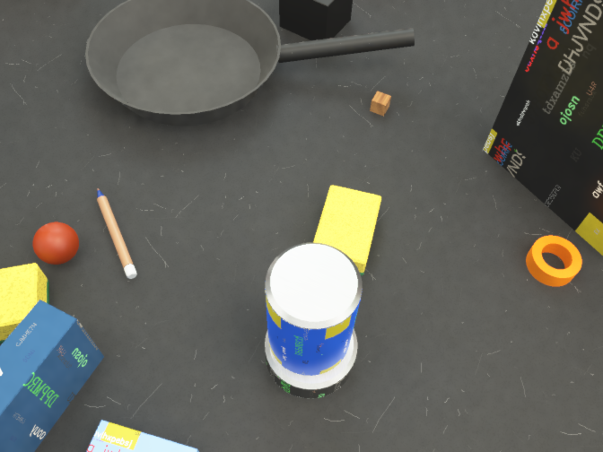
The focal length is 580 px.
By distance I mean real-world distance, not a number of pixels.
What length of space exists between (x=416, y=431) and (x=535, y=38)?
0.39 m

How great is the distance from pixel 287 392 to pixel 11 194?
381 mm

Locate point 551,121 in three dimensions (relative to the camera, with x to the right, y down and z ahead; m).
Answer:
(0.260, -0.108, 0.596)

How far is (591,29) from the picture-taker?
1.665ft

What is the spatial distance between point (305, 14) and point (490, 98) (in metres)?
0.27

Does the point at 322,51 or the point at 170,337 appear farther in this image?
the point at 322,51

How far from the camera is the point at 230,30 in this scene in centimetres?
80.9

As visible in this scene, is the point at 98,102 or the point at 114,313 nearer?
the point at 114,313

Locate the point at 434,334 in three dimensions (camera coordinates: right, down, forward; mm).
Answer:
(132, 108, 572)

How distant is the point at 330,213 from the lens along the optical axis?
2.015 ft

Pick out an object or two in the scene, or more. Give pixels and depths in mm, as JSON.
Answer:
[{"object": "can", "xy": [311, 307], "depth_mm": 426}, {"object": "pen", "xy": [116, 236], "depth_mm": 614}, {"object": "ball", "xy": [56, 243], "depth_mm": 575}]

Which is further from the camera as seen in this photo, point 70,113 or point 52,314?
point 70,113

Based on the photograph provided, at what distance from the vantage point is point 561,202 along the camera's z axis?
63.9 centimetres

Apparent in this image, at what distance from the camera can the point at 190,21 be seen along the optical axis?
814mm

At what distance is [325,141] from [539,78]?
9.89 inches

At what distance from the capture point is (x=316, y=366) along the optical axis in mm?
487

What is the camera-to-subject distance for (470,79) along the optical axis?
0.78 meters

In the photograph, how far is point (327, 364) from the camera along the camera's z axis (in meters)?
0.49
